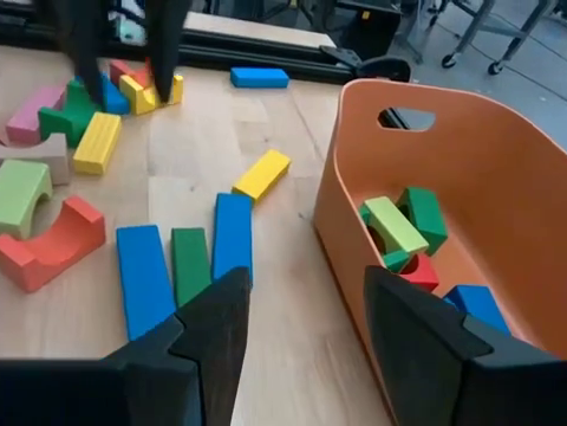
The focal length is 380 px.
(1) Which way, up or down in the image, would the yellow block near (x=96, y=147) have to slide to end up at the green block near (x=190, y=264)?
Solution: down
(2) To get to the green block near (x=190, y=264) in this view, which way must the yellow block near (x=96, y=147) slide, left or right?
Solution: right
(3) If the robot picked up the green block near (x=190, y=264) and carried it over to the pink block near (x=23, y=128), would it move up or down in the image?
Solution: up
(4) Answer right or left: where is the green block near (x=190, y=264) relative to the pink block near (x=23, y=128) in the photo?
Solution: right
